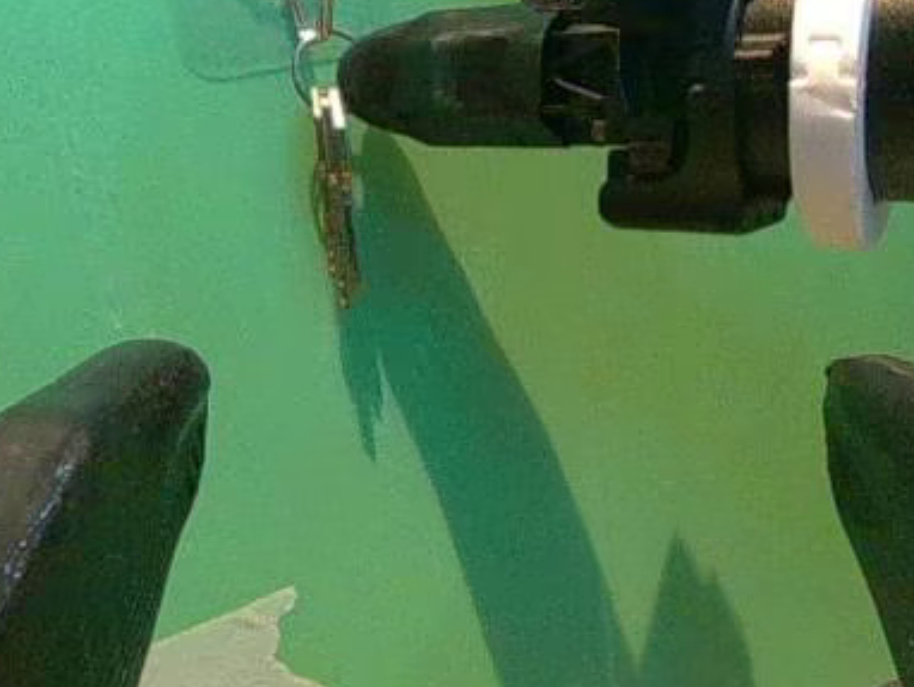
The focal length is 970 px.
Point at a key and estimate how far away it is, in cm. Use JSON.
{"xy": [328, 118], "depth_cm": 21.8}
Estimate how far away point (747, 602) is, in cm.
32.5
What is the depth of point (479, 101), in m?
0.168
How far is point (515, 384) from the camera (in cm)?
25.9
